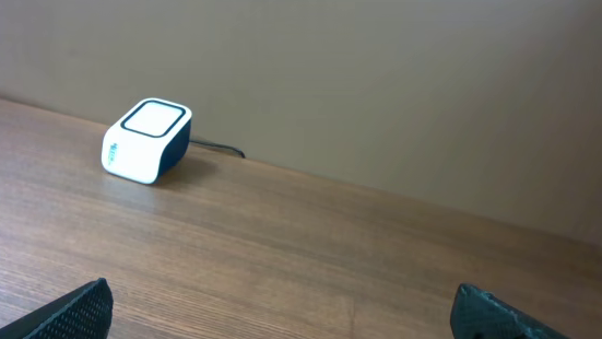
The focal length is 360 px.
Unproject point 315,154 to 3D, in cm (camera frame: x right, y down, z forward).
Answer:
(2.4, -2.6, 63.5)

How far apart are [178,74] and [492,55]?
499mm

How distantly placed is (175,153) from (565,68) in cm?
59.2

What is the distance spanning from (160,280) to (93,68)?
1.492ft

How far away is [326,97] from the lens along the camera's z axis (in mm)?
591

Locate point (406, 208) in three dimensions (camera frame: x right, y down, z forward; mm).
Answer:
(179, 66, 614)

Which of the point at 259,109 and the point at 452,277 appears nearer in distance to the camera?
the point at 452,277

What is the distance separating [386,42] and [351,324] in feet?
1.334

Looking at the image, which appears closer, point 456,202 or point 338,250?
point 338,250

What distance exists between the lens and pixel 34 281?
0.990ft

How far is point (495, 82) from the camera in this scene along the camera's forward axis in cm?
55.8

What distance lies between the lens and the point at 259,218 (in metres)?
0.482

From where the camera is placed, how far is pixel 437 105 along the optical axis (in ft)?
1.903

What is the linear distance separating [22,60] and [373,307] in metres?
0.716

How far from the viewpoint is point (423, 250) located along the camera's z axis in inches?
19.81

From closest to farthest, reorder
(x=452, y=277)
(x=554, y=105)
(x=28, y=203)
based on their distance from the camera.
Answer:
(x=28, y=203) < (x=452, y=277) < (x=554, y=105)

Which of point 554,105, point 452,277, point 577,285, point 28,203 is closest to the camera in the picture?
point 28,203

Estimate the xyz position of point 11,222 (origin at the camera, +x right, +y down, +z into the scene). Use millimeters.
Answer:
(-311, 57, 360)

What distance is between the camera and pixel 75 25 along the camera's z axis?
57.8 centimetres

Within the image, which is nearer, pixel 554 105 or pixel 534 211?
pixel 554 105

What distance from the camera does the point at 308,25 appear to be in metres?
0.547

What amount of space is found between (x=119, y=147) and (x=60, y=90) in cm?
27.3

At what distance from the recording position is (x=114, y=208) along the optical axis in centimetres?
42.6
